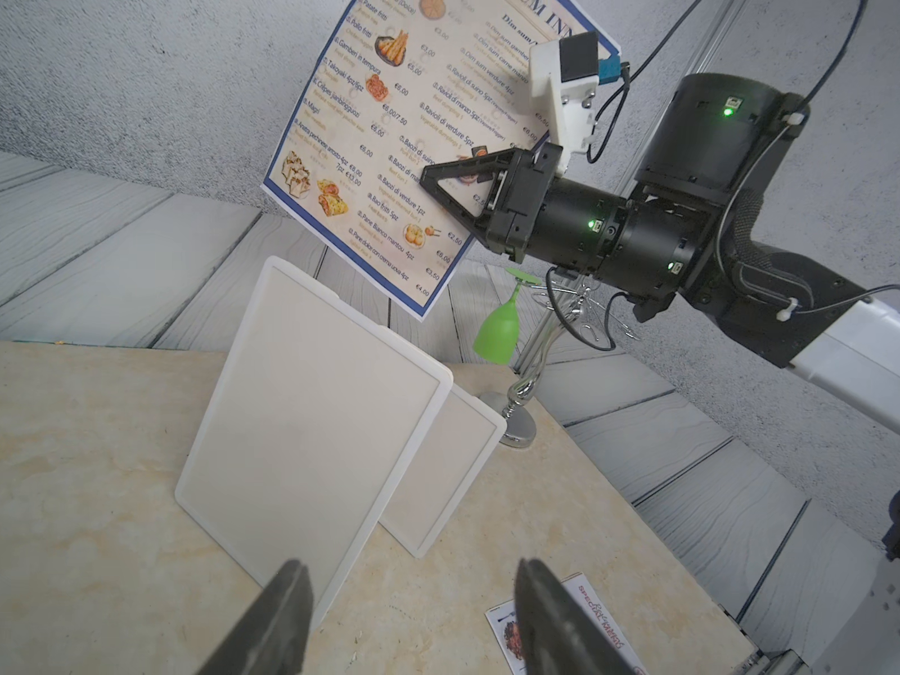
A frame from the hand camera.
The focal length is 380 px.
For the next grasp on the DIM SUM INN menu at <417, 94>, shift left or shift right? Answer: right
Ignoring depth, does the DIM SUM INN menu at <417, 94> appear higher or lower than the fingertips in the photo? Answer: higher
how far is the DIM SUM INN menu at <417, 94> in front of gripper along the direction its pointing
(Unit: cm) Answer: 29.4
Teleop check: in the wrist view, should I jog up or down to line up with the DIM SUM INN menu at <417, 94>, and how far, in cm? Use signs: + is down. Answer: -12.8
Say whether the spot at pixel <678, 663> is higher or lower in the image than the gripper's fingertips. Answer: lower
